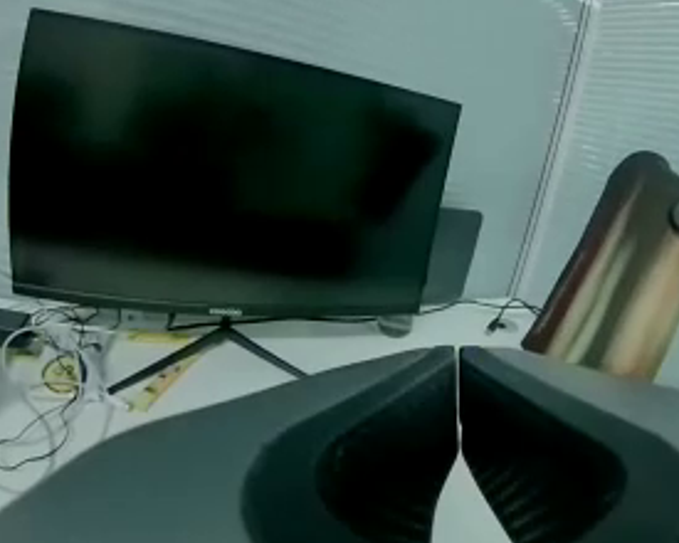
How far is point (596,72) from where the picture was taken?
1: 69.9 cm 2: 37.7 cm 3: 20.3 cm 4: 129.7 cm
Answer: 1: 69.9 cm
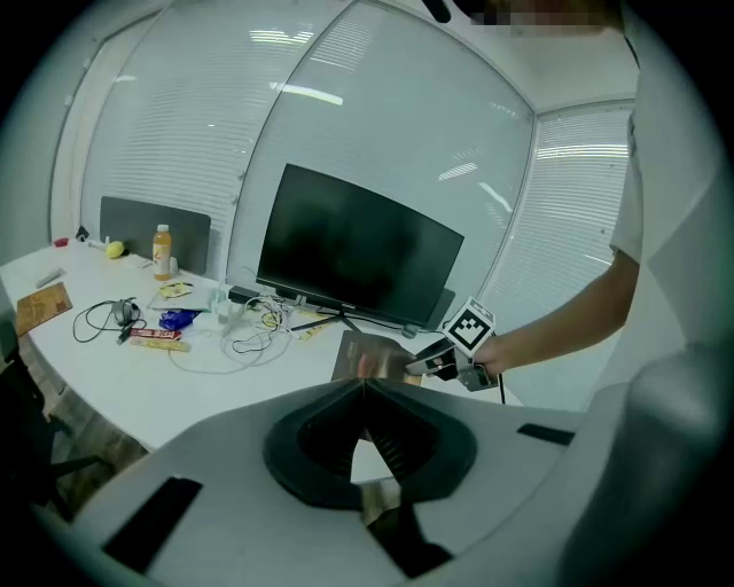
How far is point (251,235) from where the picture was taken?
1: 105.3 cm 2: 57.4 cm
Answer: 2: 57.4 cm
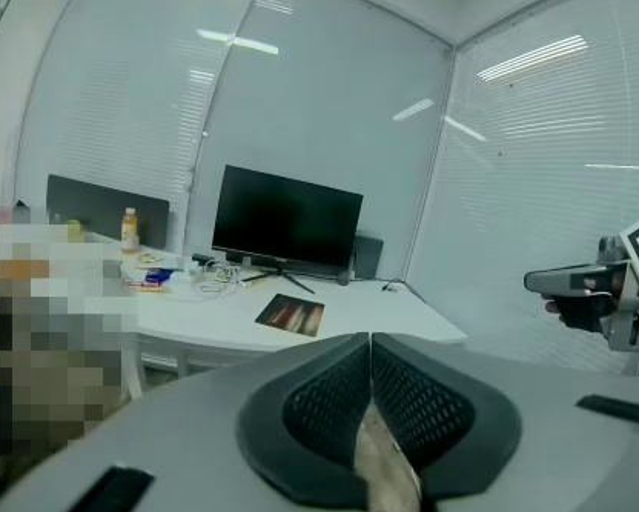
How far is point (361,25) from where the picture was taken?
1: 48.3 cm 2: 92.5 cm 3: 25.3 cm 4: 13.2 cm
Answer: 2: 92.5 cm
